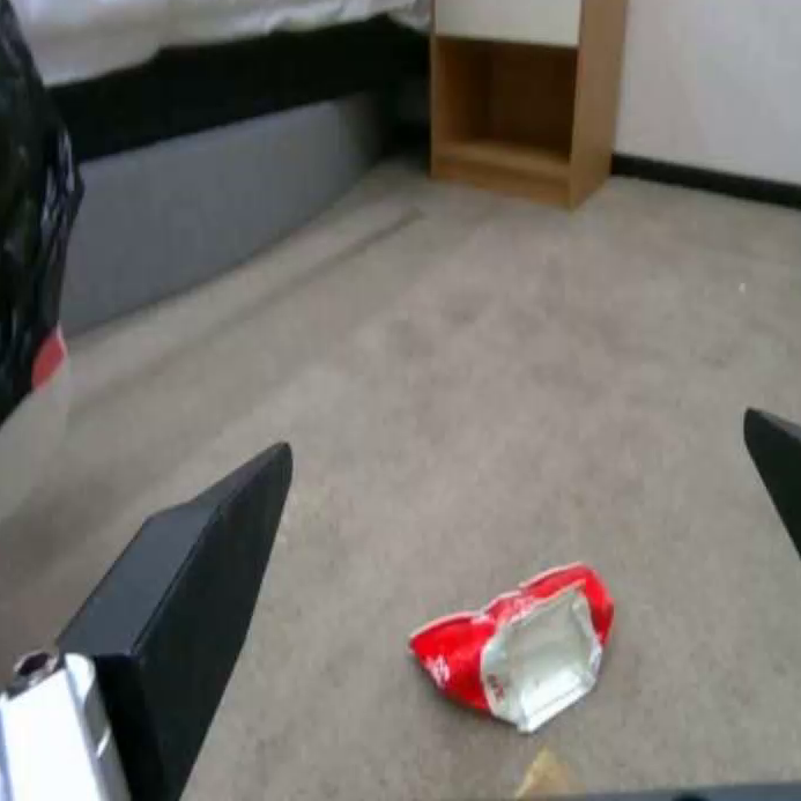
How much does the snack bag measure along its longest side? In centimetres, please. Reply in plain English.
About 14.5 cm, I think.
